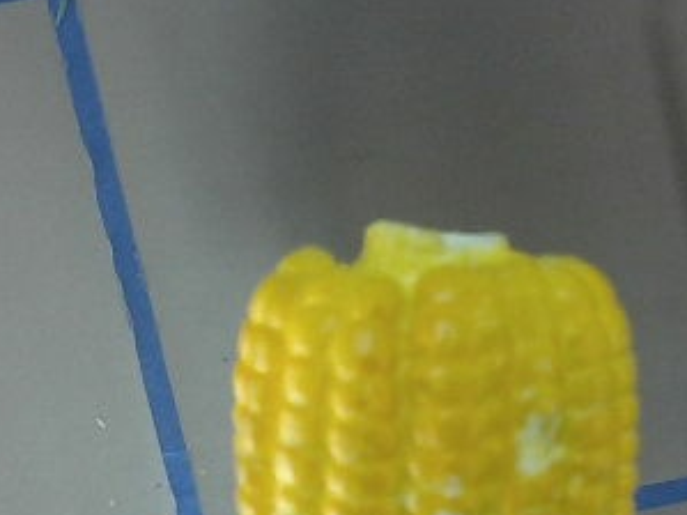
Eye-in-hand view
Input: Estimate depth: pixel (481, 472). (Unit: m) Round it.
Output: 0.12 m.
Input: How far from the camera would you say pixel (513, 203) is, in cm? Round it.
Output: 41 cm.
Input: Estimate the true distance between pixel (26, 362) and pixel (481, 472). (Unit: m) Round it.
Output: 0.33 m.
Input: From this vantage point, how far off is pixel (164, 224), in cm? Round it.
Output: 41 cm.
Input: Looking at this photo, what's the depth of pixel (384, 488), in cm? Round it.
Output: 12 cm.
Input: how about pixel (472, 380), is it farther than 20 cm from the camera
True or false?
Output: False.
